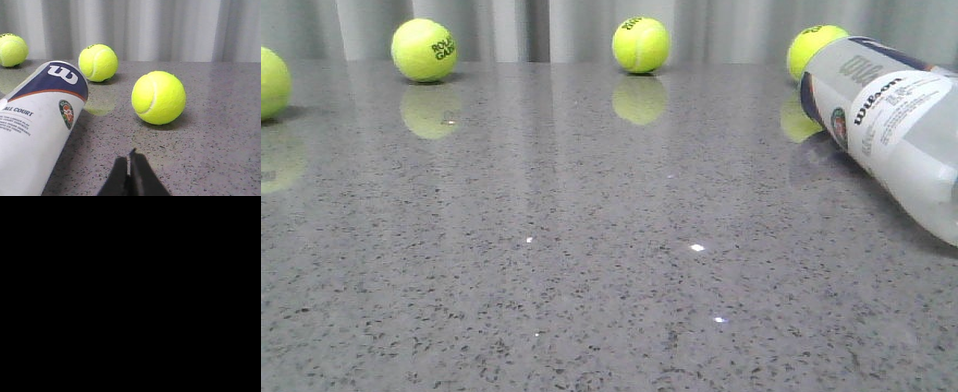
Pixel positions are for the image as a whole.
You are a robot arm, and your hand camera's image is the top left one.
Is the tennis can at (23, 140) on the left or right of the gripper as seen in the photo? left
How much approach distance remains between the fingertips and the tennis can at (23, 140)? 8.1 cm
